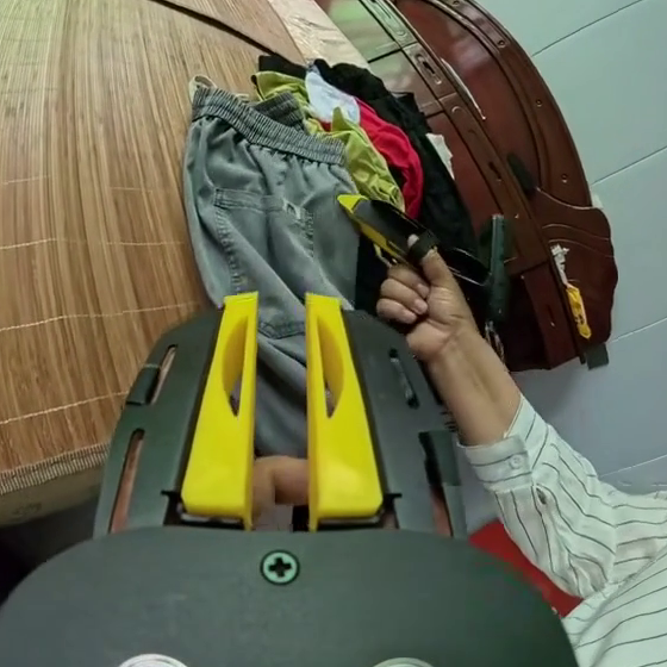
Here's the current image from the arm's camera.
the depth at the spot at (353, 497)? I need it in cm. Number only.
6.7

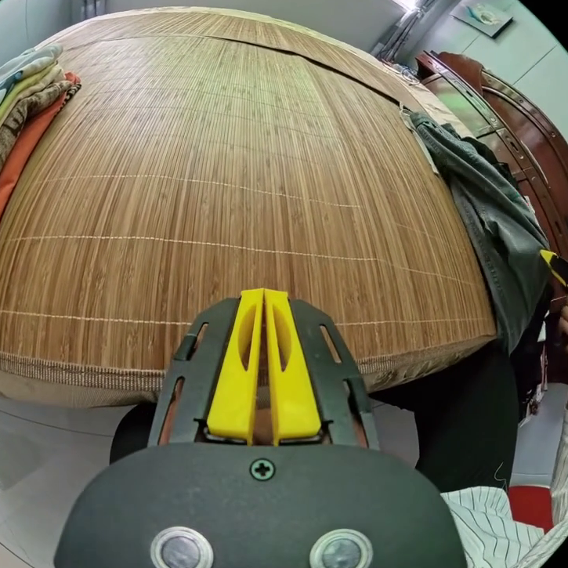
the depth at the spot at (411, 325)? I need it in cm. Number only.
25.3

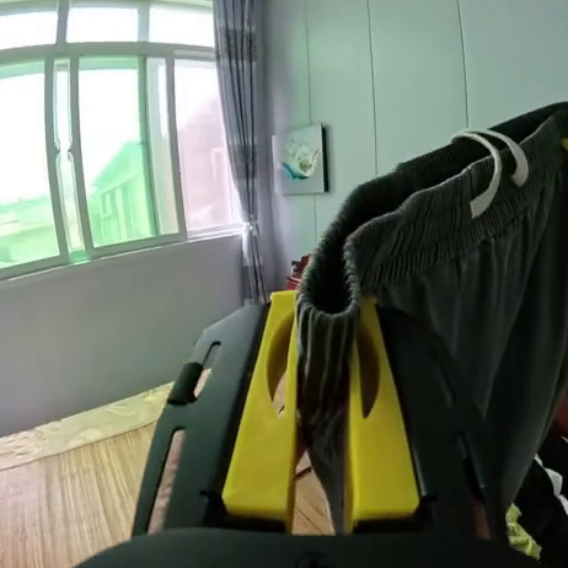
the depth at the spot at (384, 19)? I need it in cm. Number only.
166.9

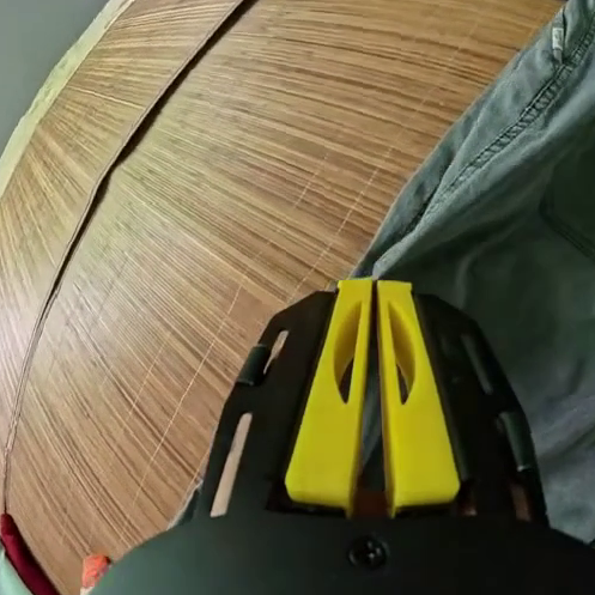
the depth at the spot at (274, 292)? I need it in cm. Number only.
32.7

